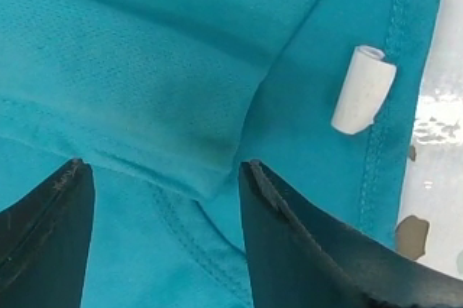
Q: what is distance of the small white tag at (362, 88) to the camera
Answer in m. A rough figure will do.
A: 0.18 metres
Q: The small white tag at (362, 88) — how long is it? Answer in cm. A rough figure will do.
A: 3 centimetres
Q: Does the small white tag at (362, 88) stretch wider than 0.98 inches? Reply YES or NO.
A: NO
